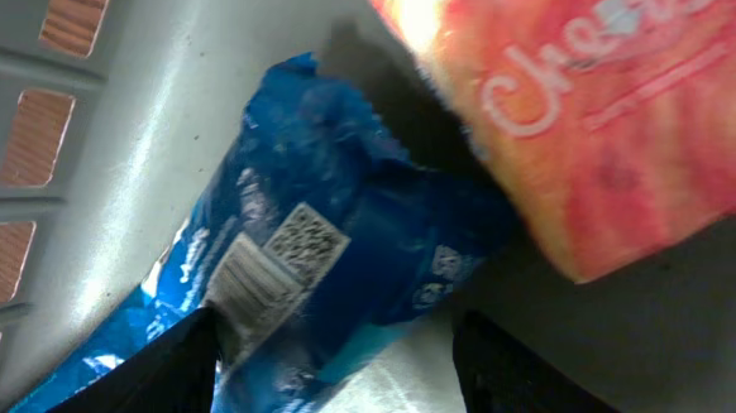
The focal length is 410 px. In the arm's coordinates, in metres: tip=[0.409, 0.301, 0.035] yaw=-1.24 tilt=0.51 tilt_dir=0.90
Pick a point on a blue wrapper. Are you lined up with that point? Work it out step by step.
Blue wrapper: at (333, 238)
Where the gripper would land: (330, 331)
Offset right in the image ~ 0.007 m
Offset up in the image ~ 0.025 m
Image right, in the arm's axes = (cos(yaw), sin(yaw)) = (cos(-1.24), sin(-1.24)) = (0.325, -0.946)
Image up, in the arm's axes = (-sin(yaw), cos(yaw)) = (0.946, 0.325)
Move = offset right * image right + offset up * image up = 0.007 * (0.325, -0.946) + 0.025 * (0.946, 0.325) = (0.026, 0.002) m
Target = tip + move = (0.409, 0.301) + (0.026, 0.002) = (0.435, 0.303) m
Length of the move = sqrt(0.026**2 + 0.002**2) = 0.026 m
Lined up (within 0.02 m)? 0.026 >= 0.02, so no
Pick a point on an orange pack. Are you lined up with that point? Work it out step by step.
Orange pack: at (572, 48)
Where the gripper would land: (330, 331)
Offset right in the image ~ 0.044 m
Offset up in the image ~ 0.057 m
Image right, in the arm's axes = (cos(yaw), sin(yaw)) = (cos(-1.24), sin(-1.24)) = (0.325, -0.946)
Image up, in the arm's axes = (-sin(yaw), cos(yaw)) = (0.946, 0.325)
Move = offset right * image right + offset up * image up = 0.044 * (0.325, -0.946) + 0.057 * (0.946, 0.325) = (0.068, -0.023) m
Target = tip + move = (0.409, 0.301) + (0.068, -0.023) = (0.477, 0.278) m
Length of the move = sqrt(0.068**2 + (-0.023)**2) = 0.072 m
Lined up (within 0.02 m)? 0.072 >= 0.02, so no
